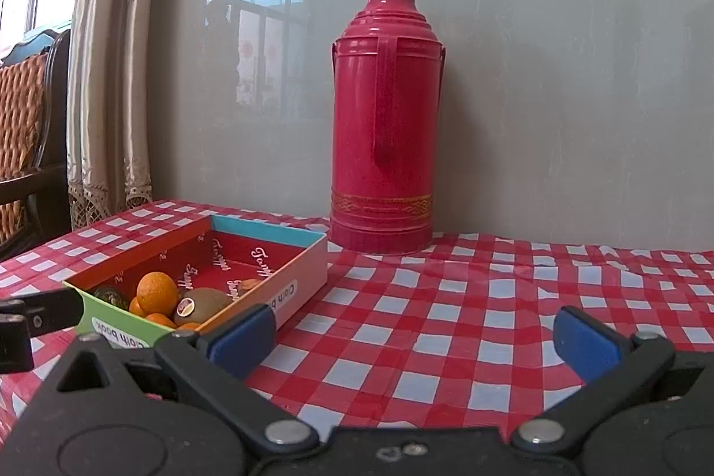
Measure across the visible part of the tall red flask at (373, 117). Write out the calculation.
True span ≈ 13.4 cm
Endpoints: (334, 117), (436, 118)
Apparent span = √((436 − 334)² + (118 − 117)²) = 102 px
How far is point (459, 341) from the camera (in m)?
0.368
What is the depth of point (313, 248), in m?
0.422
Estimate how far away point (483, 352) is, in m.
0.349
